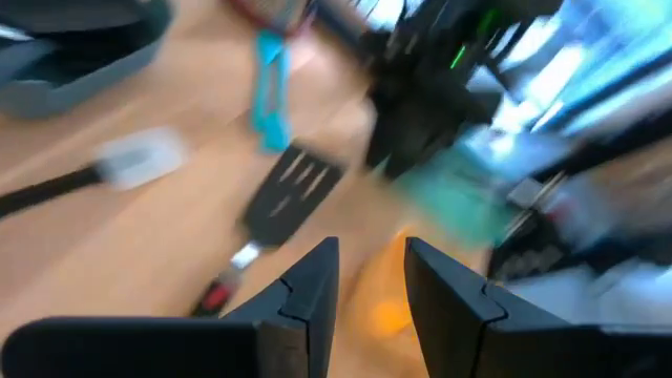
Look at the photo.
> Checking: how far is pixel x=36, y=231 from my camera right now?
305 millimetres from the camera.
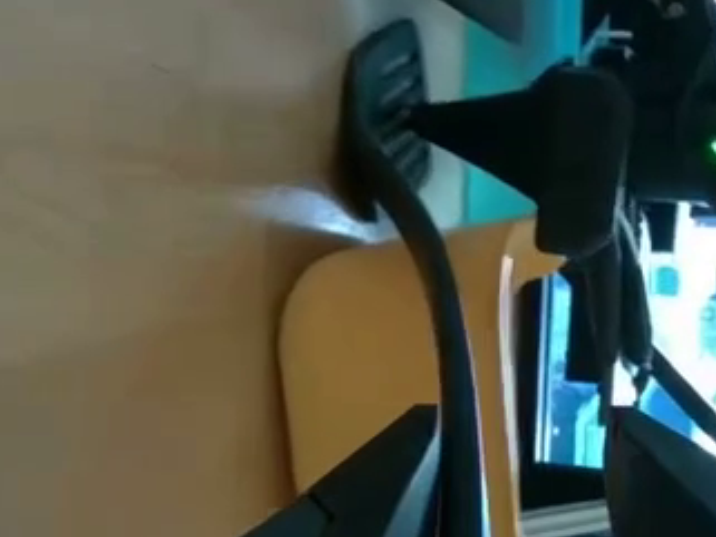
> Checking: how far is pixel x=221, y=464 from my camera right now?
222 millimetres from the camera.
